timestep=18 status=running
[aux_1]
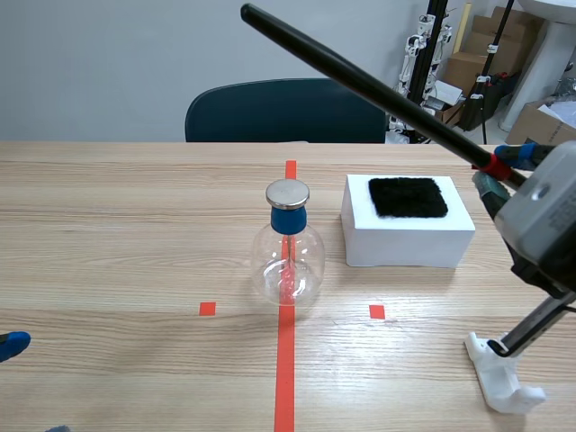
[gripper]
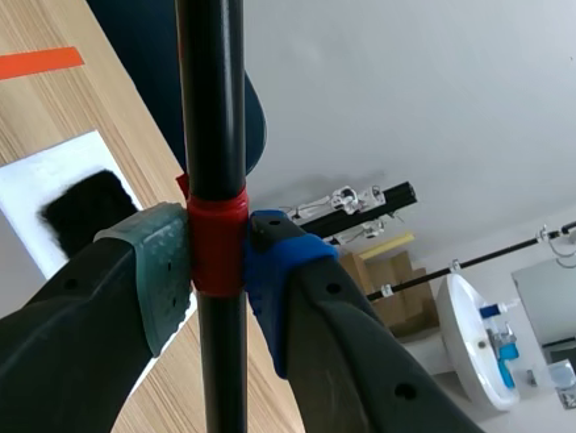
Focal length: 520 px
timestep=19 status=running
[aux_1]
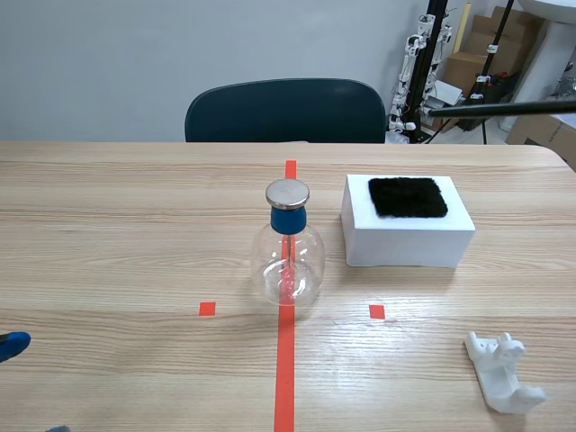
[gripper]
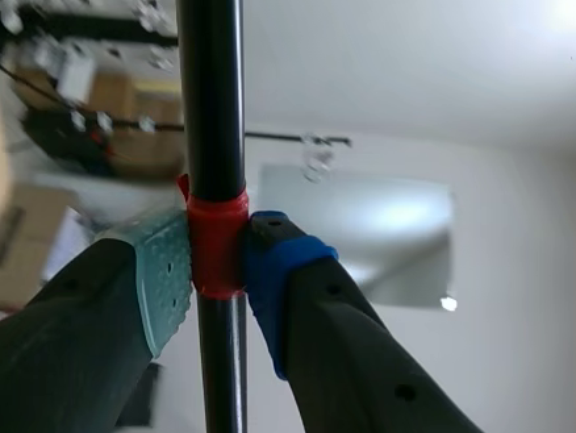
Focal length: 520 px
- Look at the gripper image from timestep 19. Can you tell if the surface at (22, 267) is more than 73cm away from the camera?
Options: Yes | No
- Yes
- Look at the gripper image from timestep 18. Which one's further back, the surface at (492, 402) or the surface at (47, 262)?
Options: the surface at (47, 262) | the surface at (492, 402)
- the surface at (492, 402)
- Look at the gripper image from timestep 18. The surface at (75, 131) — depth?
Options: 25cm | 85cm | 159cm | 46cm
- 46cm
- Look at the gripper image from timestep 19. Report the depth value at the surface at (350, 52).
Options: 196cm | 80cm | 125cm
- 196cm
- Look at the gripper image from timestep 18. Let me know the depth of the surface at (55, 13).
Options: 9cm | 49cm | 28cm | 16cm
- 49cm
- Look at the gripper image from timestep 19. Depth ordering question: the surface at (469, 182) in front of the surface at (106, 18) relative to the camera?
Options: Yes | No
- No
